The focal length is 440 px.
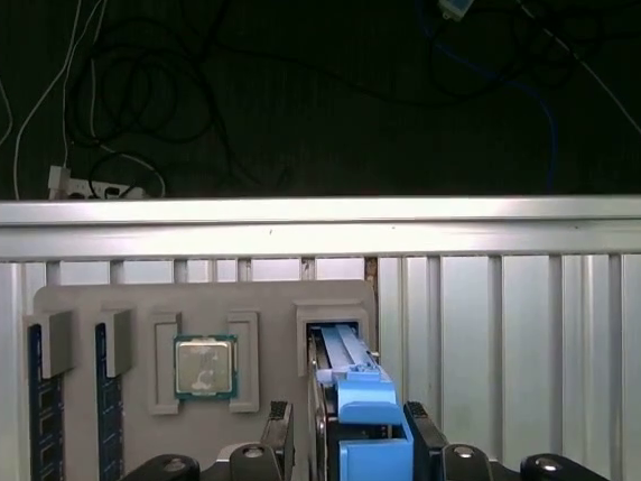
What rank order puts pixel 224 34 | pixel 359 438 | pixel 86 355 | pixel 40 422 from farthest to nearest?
pixel 224 34 > pixel 86 355 > pixel 40 422 > pixel 359 438

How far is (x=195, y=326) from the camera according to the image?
0.866 feet

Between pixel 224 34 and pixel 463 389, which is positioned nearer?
pixel 463 389

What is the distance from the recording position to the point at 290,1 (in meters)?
1.101

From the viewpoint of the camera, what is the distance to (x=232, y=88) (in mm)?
1102

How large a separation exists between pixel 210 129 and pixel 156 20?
30.3cm

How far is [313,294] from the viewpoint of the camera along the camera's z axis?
0.882 ft

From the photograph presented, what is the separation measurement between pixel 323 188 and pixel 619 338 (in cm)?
86.2

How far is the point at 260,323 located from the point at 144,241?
0.292 feet

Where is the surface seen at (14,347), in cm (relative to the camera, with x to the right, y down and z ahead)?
(-19.0, 6.6, 27.3)

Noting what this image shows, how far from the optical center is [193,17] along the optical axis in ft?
3.618

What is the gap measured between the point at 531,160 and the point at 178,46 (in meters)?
0.930

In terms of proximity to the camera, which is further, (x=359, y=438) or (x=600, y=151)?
(x=600, y=151)

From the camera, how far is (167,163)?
1.102 metres

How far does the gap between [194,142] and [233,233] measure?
0.896 meters

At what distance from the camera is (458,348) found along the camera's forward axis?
0.279m

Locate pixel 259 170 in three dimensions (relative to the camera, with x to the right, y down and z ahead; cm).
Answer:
(-15.1, -17.1, 110.1)

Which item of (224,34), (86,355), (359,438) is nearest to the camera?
(359,438)

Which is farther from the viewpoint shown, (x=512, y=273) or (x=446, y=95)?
(x=446, y=95)

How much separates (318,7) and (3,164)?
87.7 cm

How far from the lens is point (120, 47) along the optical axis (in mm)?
1107

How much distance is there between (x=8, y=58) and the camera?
1113 mm

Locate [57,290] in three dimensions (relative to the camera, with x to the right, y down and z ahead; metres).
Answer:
(-0.159, 0.031, 0.266)
